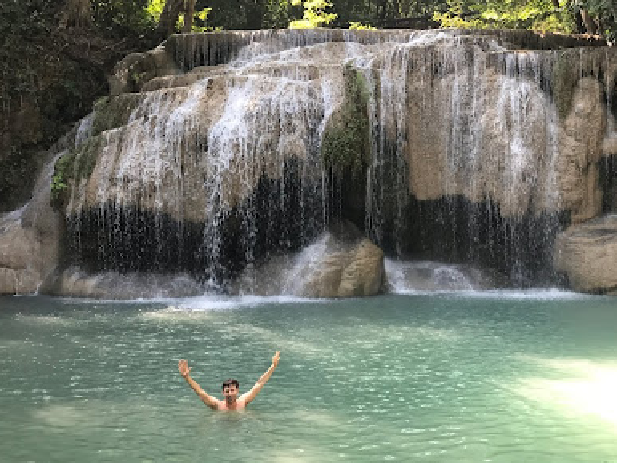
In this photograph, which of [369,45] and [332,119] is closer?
[332,119]

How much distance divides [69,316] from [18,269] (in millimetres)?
3526

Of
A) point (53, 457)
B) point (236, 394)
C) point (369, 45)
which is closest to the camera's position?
point (53, 457)

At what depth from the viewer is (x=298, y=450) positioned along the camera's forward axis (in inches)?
231

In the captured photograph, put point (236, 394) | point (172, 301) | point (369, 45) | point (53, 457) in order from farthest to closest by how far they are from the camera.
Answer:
point (369, 45), point (172, 301), point (236, 394), point (53, 457)

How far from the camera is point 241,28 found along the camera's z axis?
28.0 metres

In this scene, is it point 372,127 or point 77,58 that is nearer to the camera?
point 372,127

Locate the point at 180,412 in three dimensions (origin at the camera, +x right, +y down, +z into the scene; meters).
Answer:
(-1.11, 1.57, 6.86)

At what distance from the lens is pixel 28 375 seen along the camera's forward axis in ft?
26.8

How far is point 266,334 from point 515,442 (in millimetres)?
4854

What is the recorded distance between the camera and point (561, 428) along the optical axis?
6267 millimetres

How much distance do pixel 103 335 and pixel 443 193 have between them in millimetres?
7892

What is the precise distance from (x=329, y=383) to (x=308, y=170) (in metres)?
7.75

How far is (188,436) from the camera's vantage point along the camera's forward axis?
6237 mm

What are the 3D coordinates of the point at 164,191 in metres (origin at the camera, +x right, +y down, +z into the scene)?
(-2.69, -0.74, 14.91)

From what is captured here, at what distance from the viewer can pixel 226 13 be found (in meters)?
27.5

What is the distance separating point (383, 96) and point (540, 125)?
3.12 meters

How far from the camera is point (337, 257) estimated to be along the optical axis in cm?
1407

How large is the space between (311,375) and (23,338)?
4.18 meters

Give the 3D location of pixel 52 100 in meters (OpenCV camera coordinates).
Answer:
(-5.90, -3.02, 18.52)

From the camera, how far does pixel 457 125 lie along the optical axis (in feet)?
51.5

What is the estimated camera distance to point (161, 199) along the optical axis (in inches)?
587

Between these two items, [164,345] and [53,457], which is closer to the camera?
[53,457]
